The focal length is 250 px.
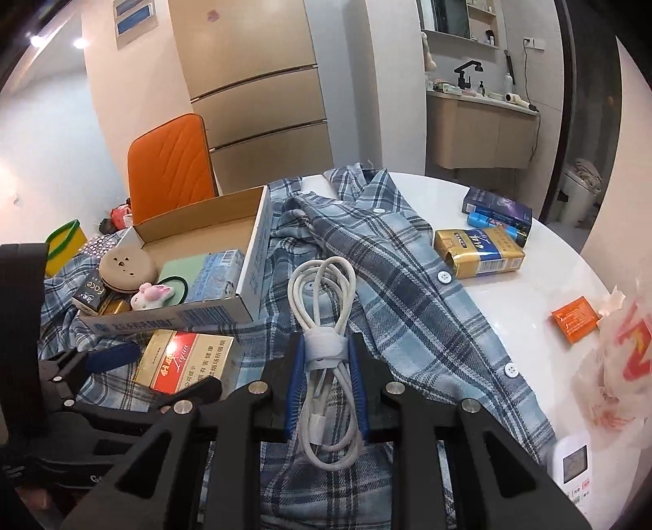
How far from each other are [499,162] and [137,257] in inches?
65.35

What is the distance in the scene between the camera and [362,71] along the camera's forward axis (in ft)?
3.05

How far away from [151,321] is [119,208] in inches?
116.29

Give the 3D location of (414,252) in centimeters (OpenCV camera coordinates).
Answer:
(8.0, -2.0, 21.5)

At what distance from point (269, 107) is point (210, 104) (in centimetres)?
24.2

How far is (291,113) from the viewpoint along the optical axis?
0.83 metres

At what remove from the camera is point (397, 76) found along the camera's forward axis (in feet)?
2.62

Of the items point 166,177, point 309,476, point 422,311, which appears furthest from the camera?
point 166,177

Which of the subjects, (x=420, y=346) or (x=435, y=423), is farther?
(x=420, y=346)

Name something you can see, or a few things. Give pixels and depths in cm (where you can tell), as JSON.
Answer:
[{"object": "gold pack", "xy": [481, 251], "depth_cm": 19.4}, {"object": "dark blue box", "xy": [497, 212], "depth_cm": 24.8}, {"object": "plastic bag", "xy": [620, 367]}, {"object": "gold-and-red carton", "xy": [183, 363], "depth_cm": 15.5}, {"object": "coiled white cable", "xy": [322, 326]}, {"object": "orange sachet", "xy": [575, 318]}]

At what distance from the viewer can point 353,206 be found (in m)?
0.27

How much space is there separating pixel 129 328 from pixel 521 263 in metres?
0.40

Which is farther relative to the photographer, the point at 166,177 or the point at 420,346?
the point at 166,177

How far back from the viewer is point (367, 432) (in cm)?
6.6

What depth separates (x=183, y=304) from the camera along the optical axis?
0.572 ft

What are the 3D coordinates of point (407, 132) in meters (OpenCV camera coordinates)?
(0.382, -0.667, 0.995)

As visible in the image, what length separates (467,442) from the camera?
4.9 cm

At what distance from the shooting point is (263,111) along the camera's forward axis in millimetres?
808
